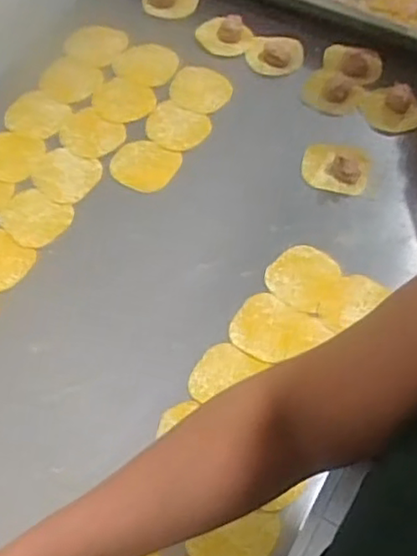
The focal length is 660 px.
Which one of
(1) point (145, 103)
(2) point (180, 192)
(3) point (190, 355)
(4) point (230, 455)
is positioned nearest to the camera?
(4) point (230, 455)

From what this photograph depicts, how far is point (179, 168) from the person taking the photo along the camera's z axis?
821 mm

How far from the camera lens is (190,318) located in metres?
0.719

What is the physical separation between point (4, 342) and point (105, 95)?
1.233 feet

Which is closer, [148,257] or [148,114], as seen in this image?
[148,257]

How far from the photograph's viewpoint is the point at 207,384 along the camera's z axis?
2.160 ft

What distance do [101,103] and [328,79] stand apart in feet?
0.959

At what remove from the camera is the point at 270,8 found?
965 mm

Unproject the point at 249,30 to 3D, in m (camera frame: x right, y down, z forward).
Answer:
(0.054, -0.326, 0.945)

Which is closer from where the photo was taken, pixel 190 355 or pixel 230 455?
pixel 230 455

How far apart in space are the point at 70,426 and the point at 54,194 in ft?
0.974

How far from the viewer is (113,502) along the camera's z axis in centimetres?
40.0

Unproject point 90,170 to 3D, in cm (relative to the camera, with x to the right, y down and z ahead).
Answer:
(-14.2, -12.7, 82.4)

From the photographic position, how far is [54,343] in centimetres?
68.8

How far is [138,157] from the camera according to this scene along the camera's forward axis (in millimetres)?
832

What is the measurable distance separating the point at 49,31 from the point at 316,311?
62.3 cm

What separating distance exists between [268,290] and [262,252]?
0.176ft

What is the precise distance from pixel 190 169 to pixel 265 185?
92mm

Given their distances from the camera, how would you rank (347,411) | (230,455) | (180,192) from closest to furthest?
(347,411) → (230,455) → (180,192)

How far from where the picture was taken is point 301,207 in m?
0.800

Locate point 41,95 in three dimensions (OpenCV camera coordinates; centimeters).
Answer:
(-21.3, -22.7, 88.2)

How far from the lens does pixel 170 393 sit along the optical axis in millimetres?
665

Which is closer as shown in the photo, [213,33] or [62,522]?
[62,522]
